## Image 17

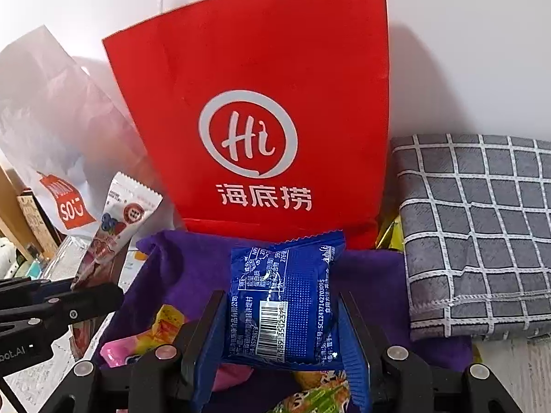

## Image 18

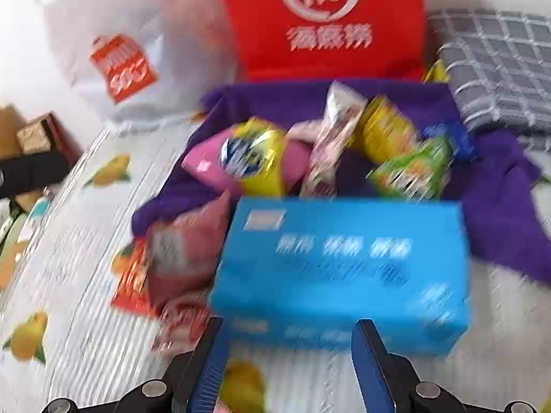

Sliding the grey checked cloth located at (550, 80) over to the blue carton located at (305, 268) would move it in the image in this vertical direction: down.
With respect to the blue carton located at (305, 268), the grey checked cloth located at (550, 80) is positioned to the right in the frame.
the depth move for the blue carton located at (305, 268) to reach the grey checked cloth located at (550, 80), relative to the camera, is farther
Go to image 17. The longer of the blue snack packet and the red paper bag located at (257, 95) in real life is the red paper bag.
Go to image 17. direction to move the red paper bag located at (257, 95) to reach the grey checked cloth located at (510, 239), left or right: right
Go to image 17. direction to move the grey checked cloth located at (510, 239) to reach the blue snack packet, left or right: left
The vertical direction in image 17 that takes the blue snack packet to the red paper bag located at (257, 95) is up.
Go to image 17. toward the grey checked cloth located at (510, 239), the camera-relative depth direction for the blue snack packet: farther
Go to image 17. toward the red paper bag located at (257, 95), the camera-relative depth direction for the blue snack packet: farther
